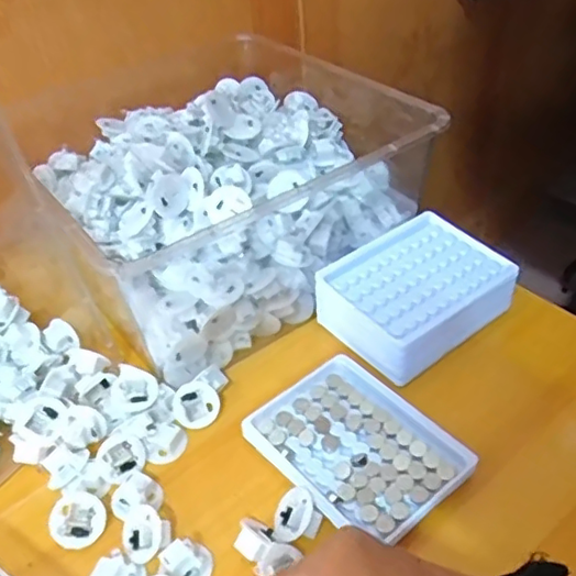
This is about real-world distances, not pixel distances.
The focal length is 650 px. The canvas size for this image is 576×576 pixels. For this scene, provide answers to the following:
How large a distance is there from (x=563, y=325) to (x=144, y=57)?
473mm

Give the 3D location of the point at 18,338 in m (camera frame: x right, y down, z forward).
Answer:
(-0.206, 0.038, 0.494)

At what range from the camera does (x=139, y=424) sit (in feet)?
1.473

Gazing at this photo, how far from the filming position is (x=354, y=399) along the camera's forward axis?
0.458 m

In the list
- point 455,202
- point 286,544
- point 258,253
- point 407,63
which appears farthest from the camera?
point 455,202

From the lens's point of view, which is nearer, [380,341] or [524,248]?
[380,341]

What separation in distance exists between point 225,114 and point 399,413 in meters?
0.285

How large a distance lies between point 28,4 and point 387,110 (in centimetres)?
33.0

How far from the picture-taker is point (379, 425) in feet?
1.429

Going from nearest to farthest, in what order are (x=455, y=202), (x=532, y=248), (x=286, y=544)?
(x=286, y=544) < (x=455, y=202) < (x=532, y=248)

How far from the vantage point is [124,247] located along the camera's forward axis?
0.502 metres

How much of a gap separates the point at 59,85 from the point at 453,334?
42.8cm

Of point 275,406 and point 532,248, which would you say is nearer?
point 275,406

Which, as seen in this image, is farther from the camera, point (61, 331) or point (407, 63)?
point (407, 63)

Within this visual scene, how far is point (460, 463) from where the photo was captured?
413mm

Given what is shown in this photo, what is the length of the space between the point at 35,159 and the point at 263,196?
25.0cm

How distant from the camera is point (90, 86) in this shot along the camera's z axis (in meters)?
0.634

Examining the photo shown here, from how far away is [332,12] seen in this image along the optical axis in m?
0.752

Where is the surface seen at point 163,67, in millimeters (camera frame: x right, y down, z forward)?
(-129, -229, 675)

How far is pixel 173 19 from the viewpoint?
661 mm

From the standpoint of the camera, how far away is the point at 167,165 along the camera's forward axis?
1.650 ft

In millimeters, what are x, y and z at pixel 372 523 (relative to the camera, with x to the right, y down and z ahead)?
(50, 139, 381)

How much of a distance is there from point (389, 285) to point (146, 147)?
22.4cm
